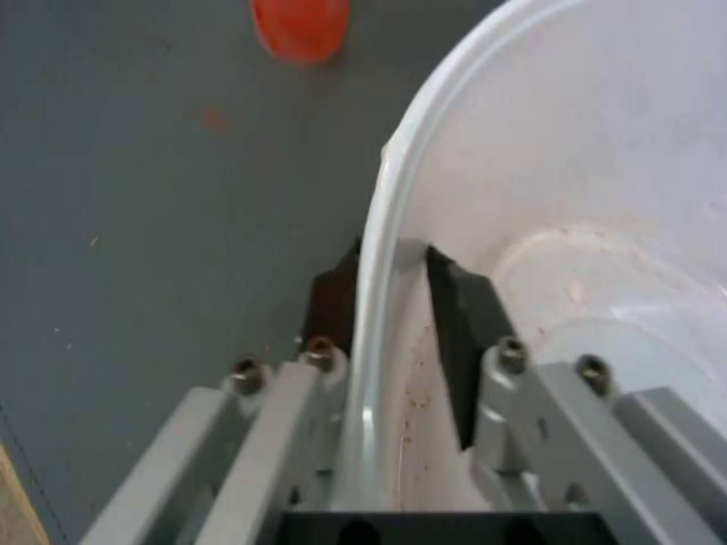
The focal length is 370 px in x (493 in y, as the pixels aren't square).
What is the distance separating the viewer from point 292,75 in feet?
0.739

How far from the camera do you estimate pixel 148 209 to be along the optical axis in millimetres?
186

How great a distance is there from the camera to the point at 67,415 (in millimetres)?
152

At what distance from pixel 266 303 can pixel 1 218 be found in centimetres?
12.9

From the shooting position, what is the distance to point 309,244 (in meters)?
0.193

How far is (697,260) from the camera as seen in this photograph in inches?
6.89

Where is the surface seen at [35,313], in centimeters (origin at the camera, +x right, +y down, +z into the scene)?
(-14.7, 1.4, 16.2)

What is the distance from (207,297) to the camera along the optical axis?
17.6 centimetres

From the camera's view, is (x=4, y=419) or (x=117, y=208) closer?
(x=4, y=419)

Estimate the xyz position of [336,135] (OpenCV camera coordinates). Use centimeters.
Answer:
(-1.7, -6.0, 21.6)

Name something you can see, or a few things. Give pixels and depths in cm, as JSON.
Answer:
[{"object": "round white plastic bowl", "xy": [605, 152], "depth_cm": 16.7}]

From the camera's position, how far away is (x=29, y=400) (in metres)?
0.151

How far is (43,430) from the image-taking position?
0.487ft

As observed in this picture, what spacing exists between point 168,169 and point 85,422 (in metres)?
0.098

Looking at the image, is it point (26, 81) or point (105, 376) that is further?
point (26, 81)

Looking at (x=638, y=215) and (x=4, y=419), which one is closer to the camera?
(x=4, y=419)

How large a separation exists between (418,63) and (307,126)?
0.085 meters

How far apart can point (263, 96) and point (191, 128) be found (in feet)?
0.140
